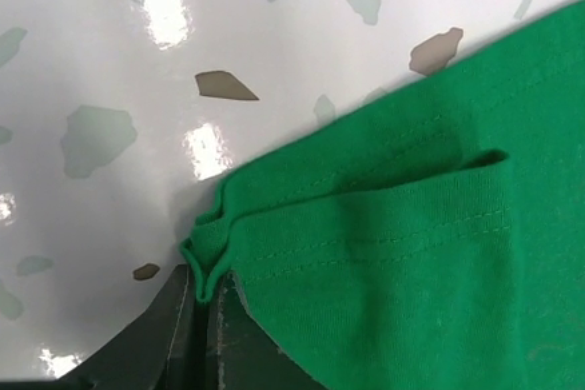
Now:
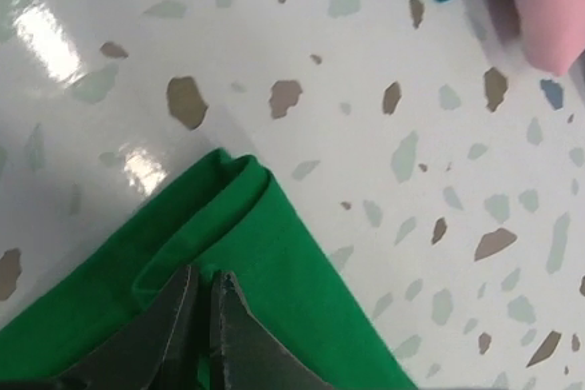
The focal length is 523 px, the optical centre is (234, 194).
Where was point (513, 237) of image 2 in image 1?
out of view
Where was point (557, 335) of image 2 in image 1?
out of view
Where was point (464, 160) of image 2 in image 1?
out of view
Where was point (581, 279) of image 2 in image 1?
out of view
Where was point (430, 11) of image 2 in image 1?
out of view
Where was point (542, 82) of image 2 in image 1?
out of view
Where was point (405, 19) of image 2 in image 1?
out of view
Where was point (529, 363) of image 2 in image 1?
out of view
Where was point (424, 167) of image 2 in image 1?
out of view
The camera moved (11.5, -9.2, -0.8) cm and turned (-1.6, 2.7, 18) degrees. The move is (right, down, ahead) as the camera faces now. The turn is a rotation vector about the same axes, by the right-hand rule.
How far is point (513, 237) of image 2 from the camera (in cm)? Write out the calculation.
In image 1: out of view, so can't triangulate
Depth by eye ~ 25.4 cm
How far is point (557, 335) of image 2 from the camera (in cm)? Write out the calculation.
In image 1: out of view, so can't triangulate
Depth by eye ~ 27.6 cm
